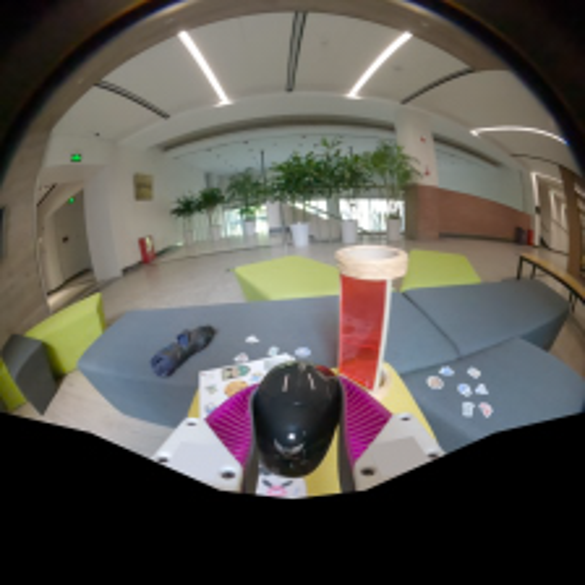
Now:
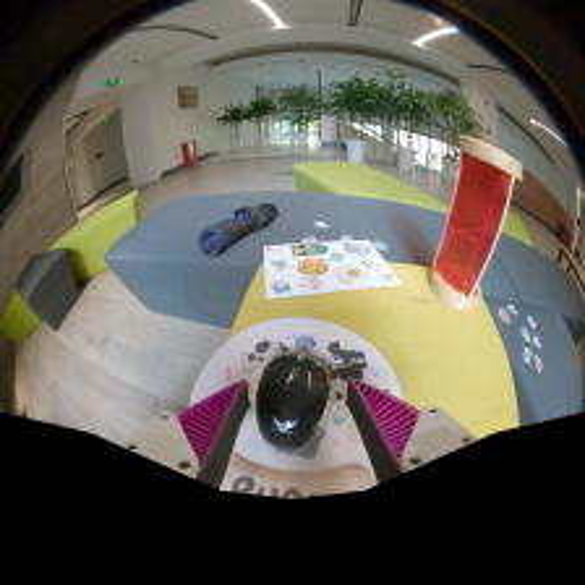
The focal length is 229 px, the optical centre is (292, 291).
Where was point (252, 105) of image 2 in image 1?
[201, 196]
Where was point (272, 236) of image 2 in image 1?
[210, 356]
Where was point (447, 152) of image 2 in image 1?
[389, 211]
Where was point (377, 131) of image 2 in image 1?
[319, 207]
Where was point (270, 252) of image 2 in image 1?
[204, 377]
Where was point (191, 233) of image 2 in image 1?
[146, 353]
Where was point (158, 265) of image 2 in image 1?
[122, 380]
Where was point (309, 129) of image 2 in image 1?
[257, 215]
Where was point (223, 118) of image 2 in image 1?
[176, 211]
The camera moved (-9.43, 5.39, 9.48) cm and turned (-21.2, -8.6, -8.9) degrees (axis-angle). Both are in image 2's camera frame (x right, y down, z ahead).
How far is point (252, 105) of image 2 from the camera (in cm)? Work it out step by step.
Same point in image 1: (201, 196)
Lens distortion: too large to triangulate
Estimated depth ≈ 440.8 cm
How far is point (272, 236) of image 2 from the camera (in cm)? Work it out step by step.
Same point in image 1: (210, 356)
Lens distortion: too large to triangulate
Estimated depth ≈ 55.3 cm
